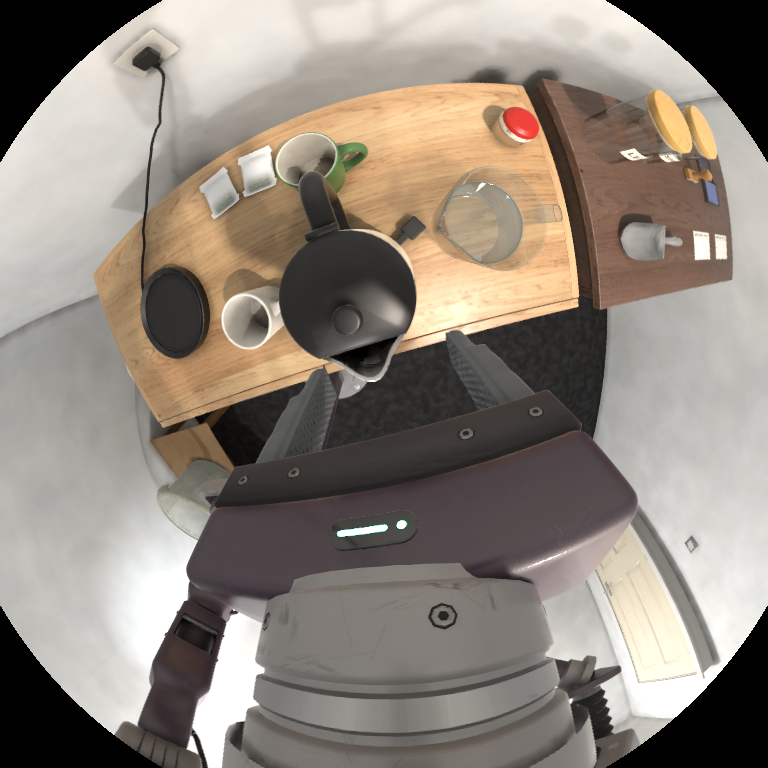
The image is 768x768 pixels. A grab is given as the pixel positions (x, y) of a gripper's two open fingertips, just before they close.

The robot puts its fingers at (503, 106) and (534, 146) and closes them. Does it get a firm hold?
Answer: Yes

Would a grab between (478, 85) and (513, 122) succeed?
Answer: No

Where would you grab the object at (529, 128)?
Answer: [[495, 110], [532, 146]]

